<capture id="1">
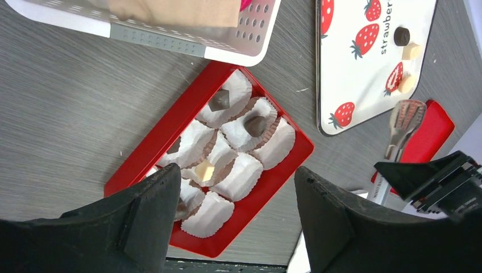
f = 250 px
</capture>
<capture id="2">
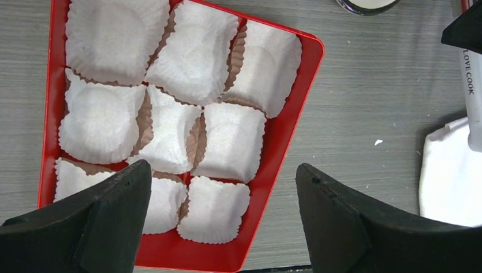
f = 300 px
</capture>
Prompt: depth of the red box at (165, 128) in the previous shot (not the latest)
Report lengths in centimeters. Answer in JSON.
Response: {"value_cm": 30.1}

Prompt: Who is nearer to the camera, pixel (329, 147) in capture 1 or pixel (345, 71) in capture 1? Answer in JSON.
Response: {"value": "pixel (345, 71) in capture 1"}

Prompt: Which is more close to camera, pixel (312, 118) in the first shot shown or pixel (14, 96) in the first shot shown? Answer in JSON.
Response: {"value": "pixel (14, 96) in the first shot shown"}

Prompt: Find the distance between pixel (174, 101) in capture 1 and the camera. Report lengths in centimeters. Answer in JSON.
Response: {"value_cm": 32.1}

